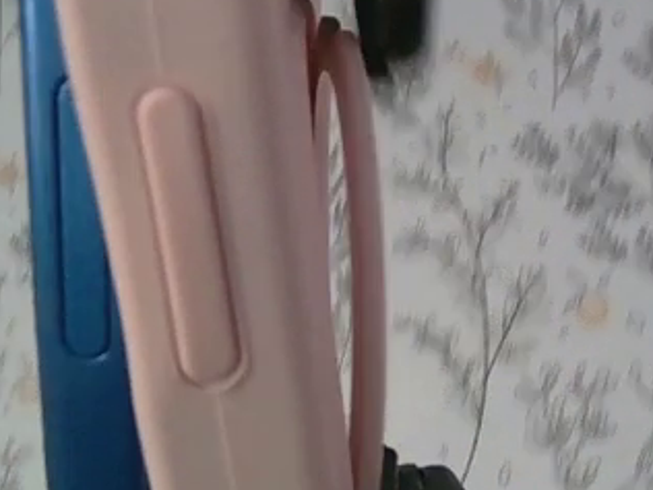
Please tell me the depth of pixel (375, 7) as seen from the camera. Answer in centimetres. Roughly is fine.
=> Around 7 cm.
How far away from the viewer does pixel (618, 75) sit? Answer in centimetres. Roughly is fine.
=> Estimated at 30 cm.
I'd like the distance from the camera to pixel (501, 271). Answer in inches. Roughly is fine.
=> 12 in.
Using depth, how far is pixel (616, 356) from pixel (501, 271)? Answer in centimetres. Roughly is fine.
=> The distance is about 5 cm.
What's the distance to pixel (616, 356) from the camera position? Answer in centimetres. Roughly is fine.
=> Roughly 27 cm from the viewpoint.
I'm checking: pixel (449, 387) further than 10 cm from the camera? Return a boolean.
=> True
